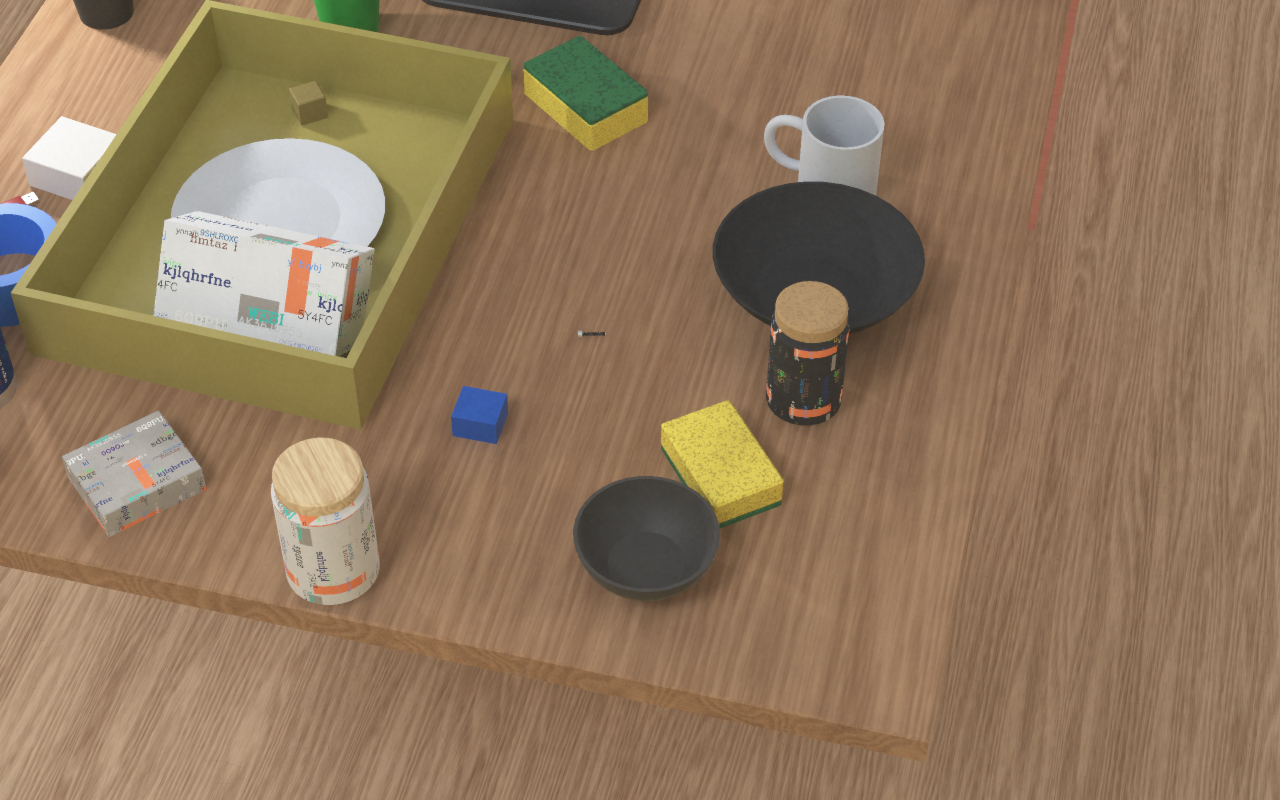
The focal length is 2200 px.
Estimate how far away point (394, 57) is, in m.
2.040
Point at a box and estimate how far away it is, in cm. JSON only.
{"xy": [65, 157], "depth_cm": 198.0}
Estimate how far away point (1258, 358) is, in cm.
297.9
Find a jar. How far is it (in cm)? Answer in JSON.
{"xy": [807, 353], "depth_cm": 174.6}
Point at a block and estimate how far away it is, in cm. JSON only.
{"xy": [308, 103], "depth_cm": 204.1}
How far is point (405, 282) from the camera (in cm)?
184.6
